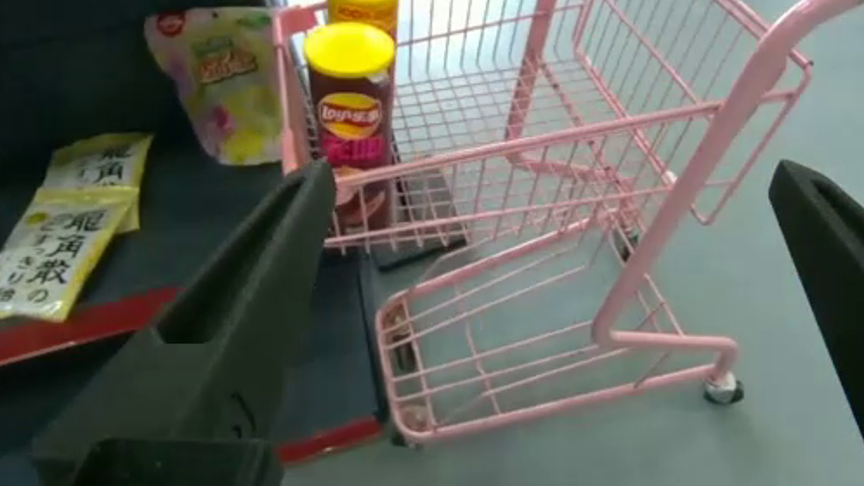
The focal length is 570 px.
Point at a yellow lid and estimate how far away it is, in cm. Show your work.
Pixel: (347, 47)
Endpoints: (304, 50), (394, 50)
Span in the image = 394 - 304 = 90 px
Real span ≈ 6.8 cm
Distance = focal length × real span / span in the image = 570 × 6.8 / 90 = 43.1 cm
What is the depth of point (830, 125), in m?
1.658
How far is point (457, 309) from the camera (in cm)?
118.6
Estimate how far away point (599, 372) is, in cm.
111.4
